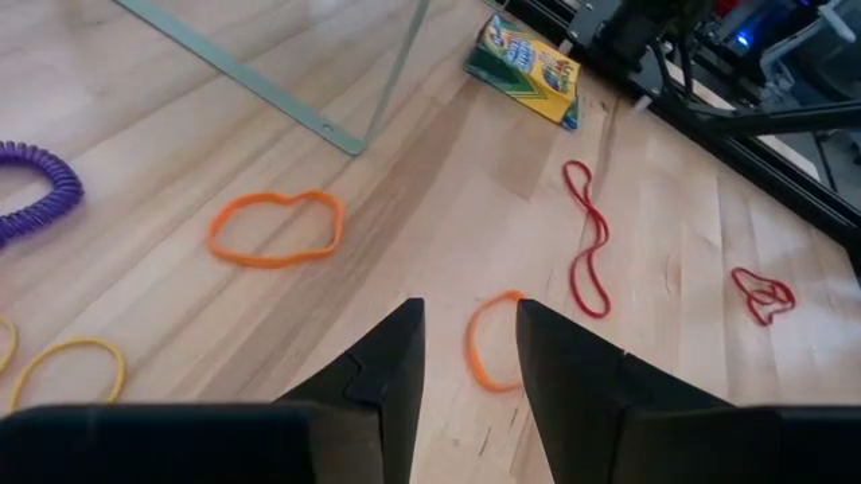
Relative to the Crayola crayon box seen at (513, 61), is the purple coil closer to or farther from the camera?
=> closer
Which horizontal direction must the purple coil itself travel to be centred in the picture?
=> right
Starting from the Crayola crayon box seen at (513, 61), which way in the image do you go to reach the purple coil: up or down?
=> down
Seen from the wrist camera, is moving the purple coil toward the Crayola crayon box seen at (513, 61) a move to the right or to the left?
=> right
